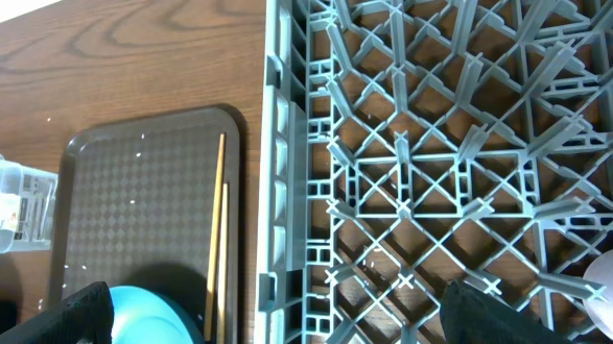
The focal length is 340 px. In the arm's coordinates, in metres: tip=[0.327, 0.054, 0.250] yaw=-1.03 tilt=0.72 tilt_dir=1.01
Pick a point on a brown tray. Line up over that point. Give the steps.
Brown tray: pixel (138, 163)
Spot straight below the gripper: (377, 270)
Error right in the picture ≈ -0.305 m
Error up in the picture ≈ 0.137 m
Picture right, in the arm's axes = (cos(yaw), sin(yaw)) = (cos(-1.03), sin(-1.03)) = (0.515, -0.857)
Picture up, in the arm's axes = (-sin(yaw), cos(yaw)) = (0.857, 0.515)
Move = error right × picture right + error up × picture up = -0.305 × (0.515, -0.857) + 0.137 × (0.857, 0.515) = (-0.040, 0.332) m
New position = tip + move = (0.327, 0.054) + (-0.040, 0.332) = (0.287, 0.386) m
Distance to move = √((-0.040)² + 0.332²) = 0.334 m
Lined up to begin with (within 0.02 m)? 0.334 ≥ 0.02, so no
